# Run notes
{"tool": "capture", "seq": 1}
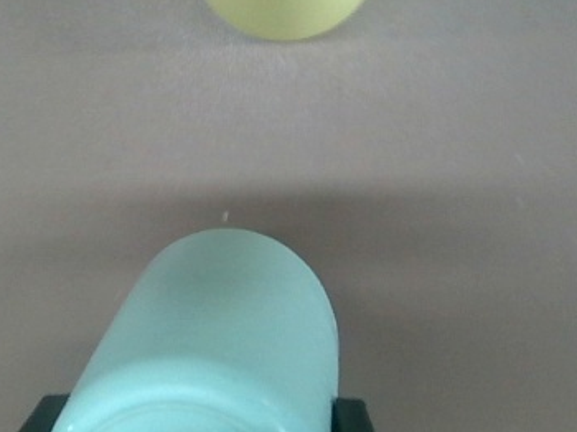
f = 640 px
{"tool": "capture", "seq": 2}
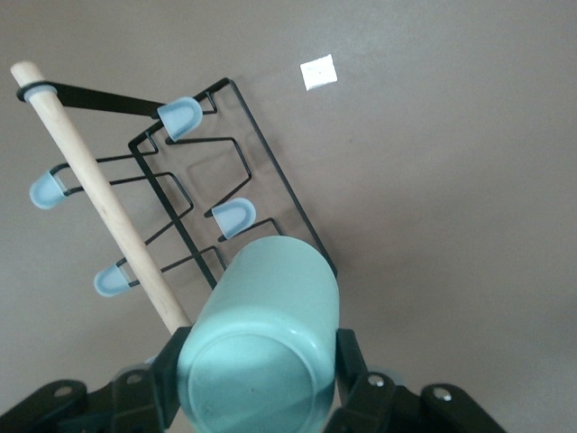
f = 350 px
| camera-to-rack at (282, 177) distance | 35.3 cm |
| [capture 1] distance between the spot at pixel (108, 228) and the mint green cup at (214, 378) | 16.4 cm |
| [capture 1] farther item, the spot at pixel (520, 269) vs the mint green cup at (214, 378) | The spot at pixel (520, 269) |
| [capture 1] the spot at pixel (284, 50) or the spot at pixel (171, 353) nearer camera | The spot at pixel (171, 353) |
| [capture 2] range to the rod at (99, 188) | 19.5 cm |
